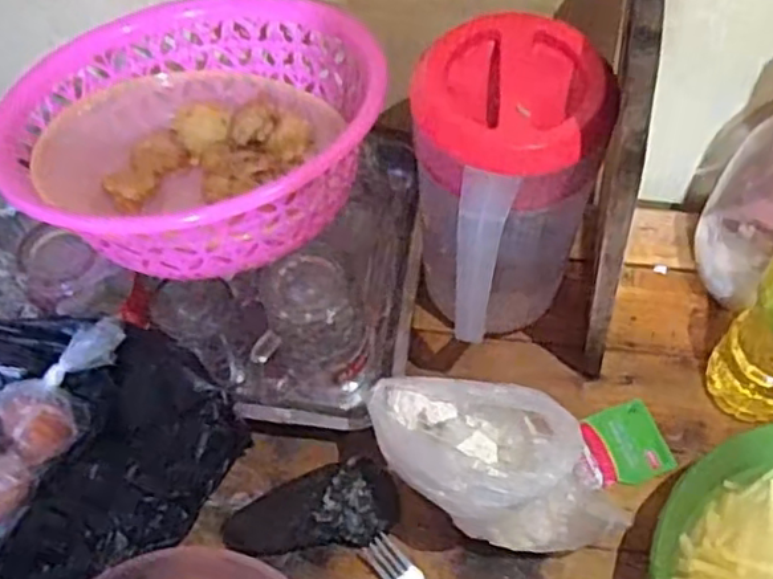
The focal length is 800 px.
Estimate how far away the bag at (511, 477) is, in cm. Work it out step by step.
Edges: (374, 389), (624, 524)
True size ~ 20.1 cm
Apparent size = sqrt((624 - 374)**2 + (524 - 389)**2) = 284 px
Depth = focal length * true size / apparent size = 800 * 20.1 / 284 = 56.6 cm
